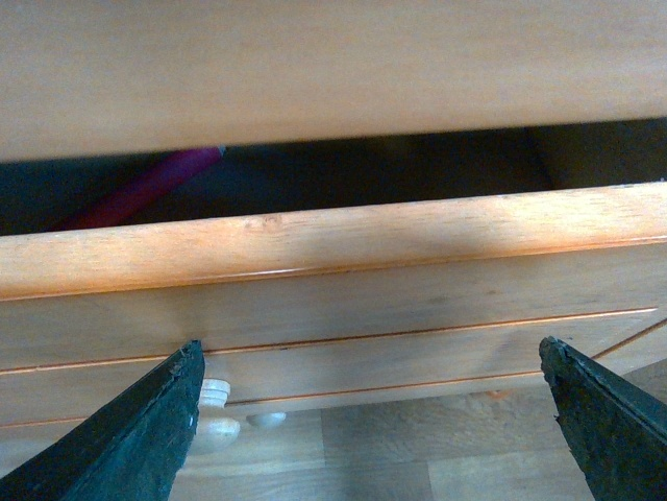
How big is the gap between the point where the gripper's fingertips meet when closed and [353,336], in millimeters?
4

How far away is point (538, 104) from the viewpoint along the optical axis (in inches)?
3.04

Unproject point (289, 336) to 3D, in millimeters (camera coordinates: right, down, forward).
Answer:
(-11, 19, 98)

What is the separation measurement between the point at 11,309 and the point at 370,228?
2.64 inches

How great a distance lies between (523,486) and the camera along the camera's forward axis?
40.5cm

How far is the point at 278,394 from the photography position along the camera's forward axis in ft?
0.49

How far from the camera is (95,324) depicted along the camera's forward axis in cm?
8.4

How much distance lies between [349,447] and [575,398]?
0.38 metres

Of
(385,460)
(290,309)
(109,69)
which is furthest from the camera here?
(385,460)

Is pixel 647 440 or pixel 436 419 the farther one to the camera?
pixel 436 419

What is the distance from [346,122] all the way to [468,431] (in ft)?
1.43

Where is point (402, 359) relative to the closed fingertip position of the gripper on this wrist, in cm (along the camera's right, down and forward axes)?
(1.2, 0.8, 2.2)

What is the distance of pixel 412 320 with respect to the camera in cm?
9.4

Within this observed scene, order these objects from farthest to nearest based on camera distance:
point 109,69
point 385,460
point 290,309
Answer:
point 385,460 → point 290,309 → point 109,69

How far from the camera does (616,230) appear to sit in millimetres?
75

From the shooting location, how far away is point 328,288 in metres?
0.08

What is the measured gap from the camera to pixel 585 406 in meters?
0.08

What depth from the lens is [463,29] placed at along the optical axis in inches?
2.50

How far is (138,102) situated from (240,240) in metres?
0.03

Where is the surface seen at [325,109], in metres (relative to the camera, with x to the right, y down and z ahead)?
(-0.002, -0.026, 0.074)

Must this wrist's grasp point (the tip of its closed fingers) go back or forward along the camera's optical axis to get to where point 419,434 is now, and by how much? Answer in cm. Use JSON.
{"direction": "forward", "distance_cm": 33.2}

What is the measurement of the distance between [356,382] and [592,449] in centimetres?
7.5

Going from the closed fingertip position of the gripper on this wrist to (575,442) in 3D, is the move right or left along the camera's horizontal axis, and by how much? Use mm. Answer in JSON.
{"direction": "right", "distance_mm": 44}

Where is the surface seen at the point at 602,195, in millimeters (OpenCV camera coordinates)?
(49, -11, 75)

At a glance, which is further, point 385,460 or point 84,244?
point 385,460

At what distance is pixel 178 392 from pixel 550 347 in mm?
80
